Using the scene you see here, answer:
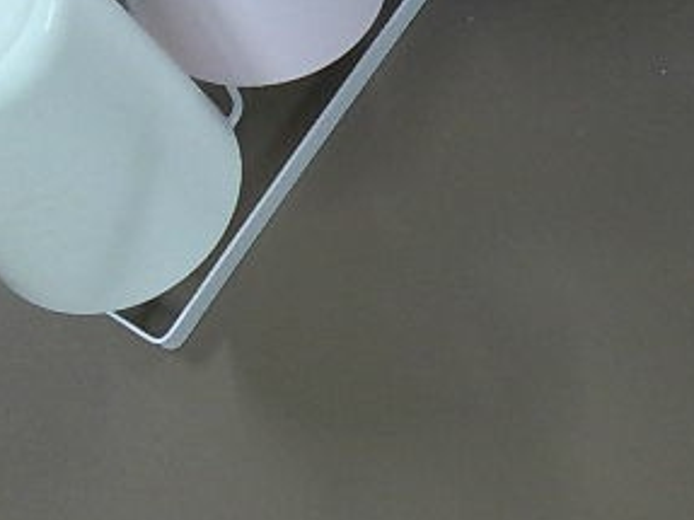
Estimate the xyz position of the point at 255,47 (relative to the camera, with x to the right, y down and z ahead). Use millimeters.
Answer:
(-24, -56, 308)

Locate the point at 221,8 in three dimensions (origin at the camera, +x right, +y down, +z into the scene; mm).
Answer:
(-31, -63, 297)

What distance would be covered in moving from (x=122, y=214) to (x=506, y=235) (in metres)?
0.149

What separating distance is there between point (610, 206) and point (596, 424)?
2.99 inches

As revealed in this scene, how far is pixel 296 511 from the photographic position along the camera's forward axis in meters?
0.377

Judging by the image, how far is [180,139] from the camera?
0.292 m

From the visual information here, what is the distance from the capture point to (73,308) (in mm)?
311

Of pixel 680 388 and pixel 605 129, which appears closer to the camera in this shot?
pixel 680 388

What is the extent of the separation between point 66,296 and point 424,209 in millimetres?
137

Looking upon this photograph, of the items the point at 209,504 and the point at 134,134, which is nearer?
the point at 134,134

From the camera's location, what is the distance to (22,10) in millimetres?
252

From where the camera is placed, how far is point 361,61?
400mm

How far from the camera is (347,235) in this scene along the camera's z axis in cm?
39.7

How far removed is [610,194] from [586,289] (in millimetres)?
35

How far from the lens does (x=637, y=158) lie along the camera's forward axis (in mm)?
386

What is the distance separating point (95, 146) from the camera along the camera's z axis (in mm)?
270

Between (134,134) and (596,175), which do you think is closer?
(134,134)
